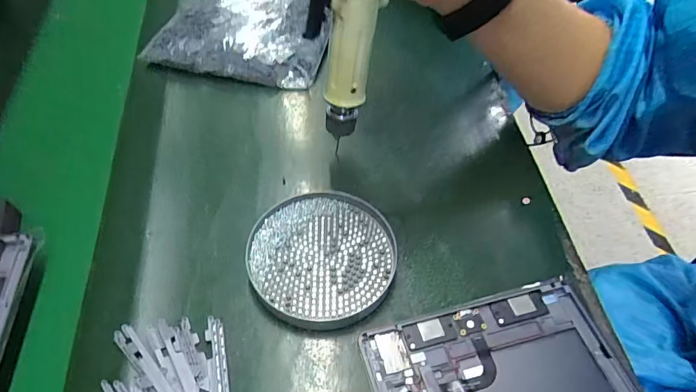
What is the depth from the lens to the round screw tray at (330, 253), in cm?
34.1
